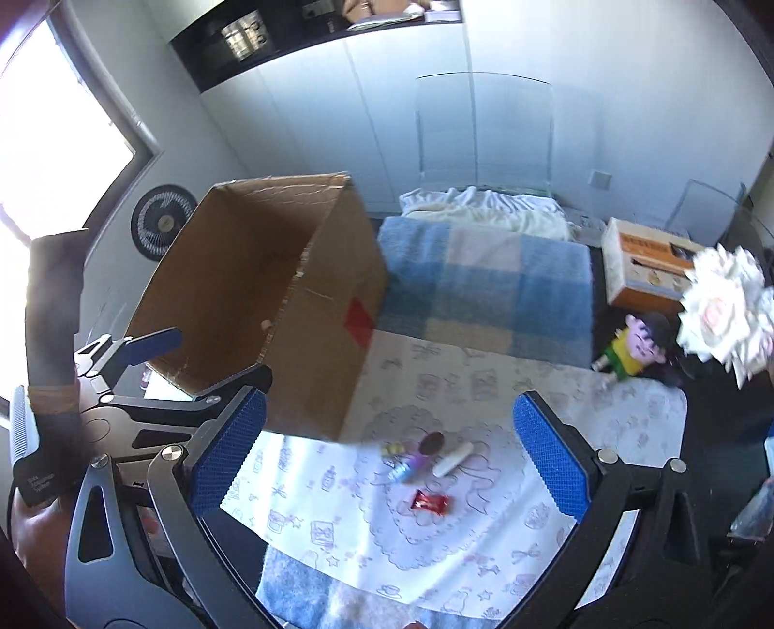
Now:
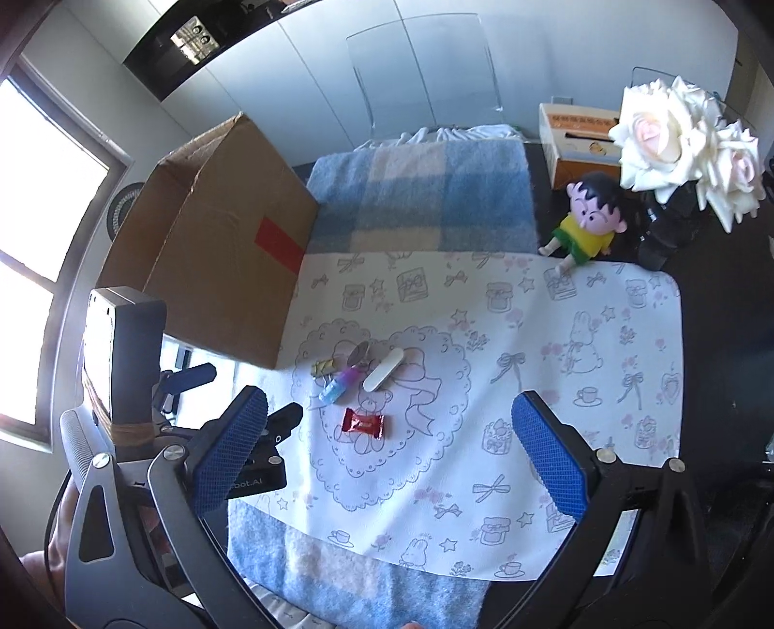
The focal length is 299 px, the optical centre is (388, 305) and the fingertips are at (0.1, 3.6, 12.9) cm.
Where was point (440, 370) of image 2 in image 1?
[501, 463]
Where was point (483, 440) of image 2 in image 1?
[526, 518]
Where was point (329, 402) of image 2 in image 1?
[396, 482]
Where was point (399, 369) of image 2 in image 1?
[466, 460]
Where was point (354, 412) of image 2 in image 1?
[422, 493]
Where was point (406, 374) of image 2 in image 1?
[471, 464]
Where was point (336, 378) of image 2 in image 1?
[406, 461]
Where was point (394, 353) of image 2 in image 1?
[464, 446]
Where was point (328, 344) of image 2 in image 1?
[398, 428]
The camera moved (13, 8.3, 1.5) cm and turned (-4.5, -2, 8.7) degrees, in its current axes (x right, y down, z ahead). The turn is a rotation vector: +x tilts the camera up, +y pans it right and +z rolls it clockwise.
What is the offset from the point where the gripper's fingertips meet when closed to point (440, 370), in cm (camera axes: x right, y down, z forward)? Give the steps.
In image 1: (501, 463)
Lens distortion: too large to triangulate
Depth ≈ 32.7 cm
Right of the camera ≈ 5.8 cm
Down from the camera ≈ 7.3 cm
From the fingertips = (right, down, depth) - fingertips = (5.8, 7.3, 32.7) - (0.1, 3.6, 12.9) = (5.7, 3.7, 19.8) cm
Is that point where the fingertips would close? no
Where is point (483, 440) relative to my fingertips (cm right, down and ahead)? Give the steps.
In image 1: (526, 518)
Lens distortion: too large to triangulate
Depth ≈ 28.3 cm
Right of the camera ≈ 10.1 cm
Down from the camera ≈ 14.4 cm
From the fingertips = (right, down, depth) - fingertips = (10.1, 14.4, 28.3) - (0.1, 3.6, 12.9) = (10.0, 10.8, 15.4) cm
Is that point where the fingertips would close? no
